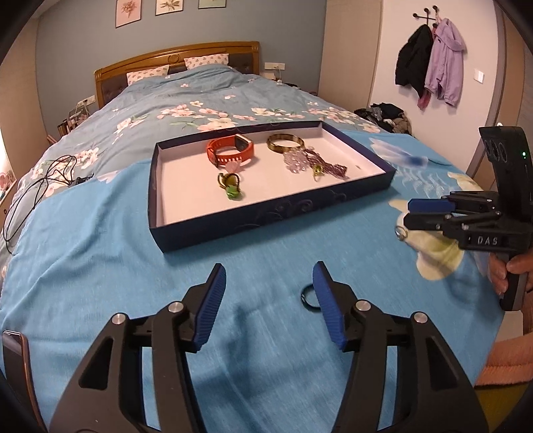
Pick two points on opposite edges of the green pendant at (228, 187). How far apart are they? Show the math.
Actual size ≈ 3.1 cm
Opposite edges: (228, 172), (229, 199)
Size in the image = √((229 - 228)² + (199 - 172)²) = 27 px
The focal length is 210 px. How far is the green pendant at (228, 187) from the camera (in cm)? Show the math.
Distance = focal length × actual size / size in the image = 210 × 3.1 / 27 = 24.1 cm
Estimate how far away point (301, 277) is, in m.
0.16
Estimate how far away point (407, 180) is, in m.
0.28
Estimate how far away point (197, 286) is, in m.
0.09
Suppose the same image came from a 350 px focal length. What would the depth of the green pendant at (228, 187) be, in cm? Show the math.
Distance = focal length × actual size / size in the image = 350 × 3.1 / 27 = 40.2 cm
